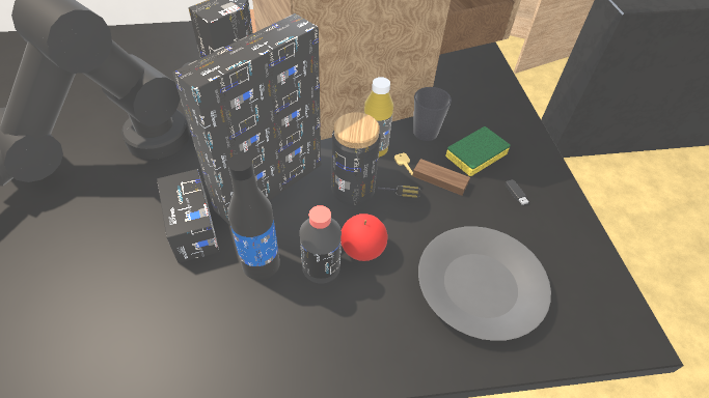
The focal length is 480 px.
I wonder if pixel column 53, row 160 is further away from the camera than the bottle located at column 251, row 221. Write 1 for yes and 0 for no.
1

Please report the distance between the lens and the box located at column 187, row 216.
0.725 m.

Need depth of pixel column 175, row 65 from the camera.
1.081 m.

